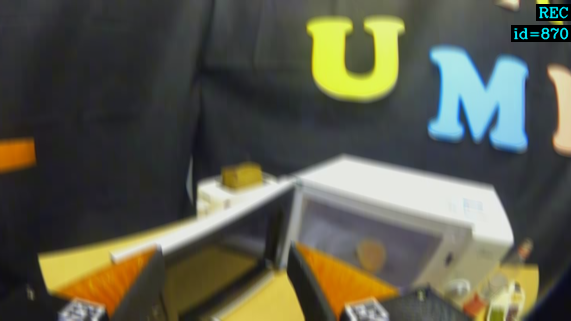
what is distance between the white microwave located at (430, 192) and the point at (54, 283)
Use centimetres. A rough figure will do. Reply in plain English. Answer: About 75 centimetres apart.
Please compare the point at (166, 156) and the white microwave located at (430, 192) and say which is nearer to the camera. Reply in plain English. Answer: Should be the white microwave located at (430, 192).
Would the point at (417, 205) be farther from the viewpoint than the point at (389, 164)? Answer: No
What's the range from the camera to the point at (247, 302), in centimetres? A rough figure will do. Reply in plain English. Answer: Maybe 39 centimetres.
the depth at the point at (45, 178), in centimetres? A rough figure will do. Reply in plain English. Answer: Roughly 55 centimetres from the viewpoint.
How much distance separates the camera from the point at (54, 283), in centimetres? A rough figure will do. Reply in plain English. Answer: It's 27 centimetres away.
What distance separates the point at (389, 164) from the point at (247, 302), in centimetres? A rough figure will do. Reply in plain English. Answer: 56 centimetres
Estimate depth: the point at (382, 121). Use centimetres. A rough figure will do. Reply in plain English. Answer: It's 70 centimetres away.
